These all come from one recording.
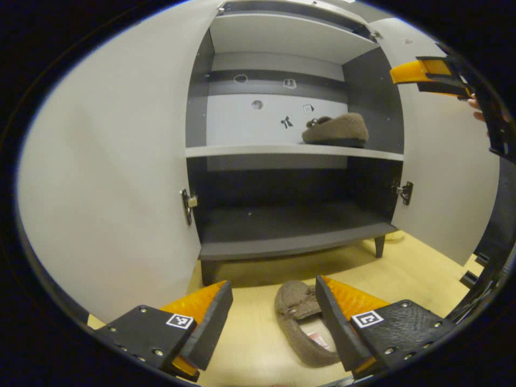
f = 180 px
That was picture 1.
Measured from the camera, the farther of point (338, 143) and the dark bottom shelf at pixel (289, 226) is the dark bottom shelf at pixel (289, 226).
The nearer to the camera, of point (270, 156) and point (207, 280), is point (207, 280).
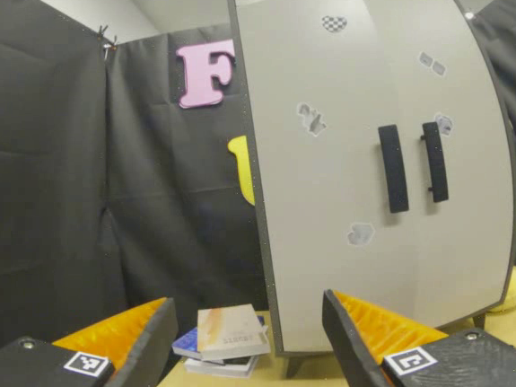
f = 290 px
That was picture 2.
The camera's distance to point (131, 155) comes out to 30.9 inches.
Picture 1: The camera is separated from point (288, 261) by 15.2 inches.
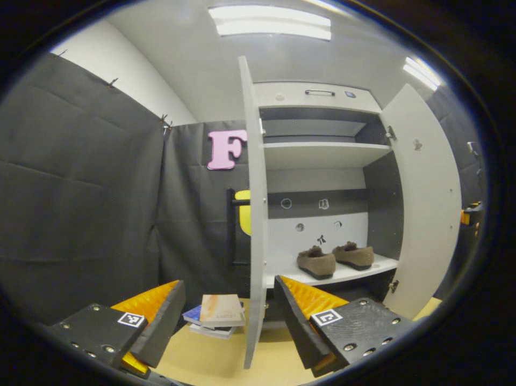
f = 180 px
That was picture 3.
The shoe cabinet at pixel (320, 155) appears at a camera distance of 24.4 inches.
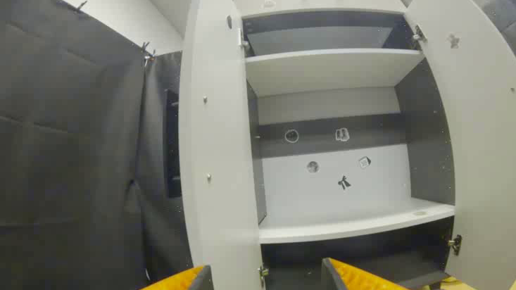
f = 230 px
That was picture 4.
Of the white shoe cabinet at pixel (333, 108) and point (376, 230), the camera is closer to point (376, 230).
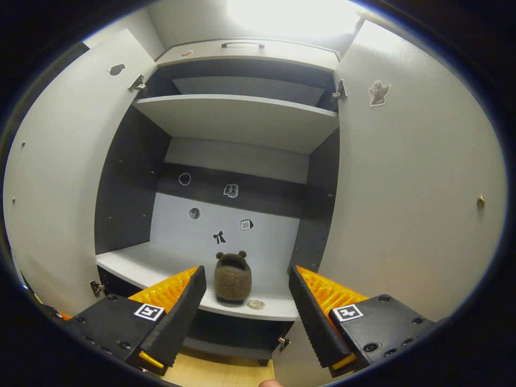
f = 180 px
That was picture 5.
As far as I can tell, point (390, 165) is 5.6 inches from the camera.
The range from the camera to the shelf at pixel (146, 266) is 13.0 inches.
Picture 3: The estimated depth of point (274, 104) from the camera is 20.6 inches.
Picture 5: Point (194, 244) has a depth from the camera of 20.2 inches.
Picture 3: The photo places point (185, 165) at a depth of 46.0 inches.
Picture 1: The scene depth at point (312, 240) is 11.7 inches.
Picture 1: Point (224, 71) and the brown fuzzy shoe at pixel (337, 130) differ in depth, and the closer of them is the brown fuzzy shoe at pixel (337, 130).
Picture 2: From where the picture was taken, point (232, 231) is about 32.3 inches away.
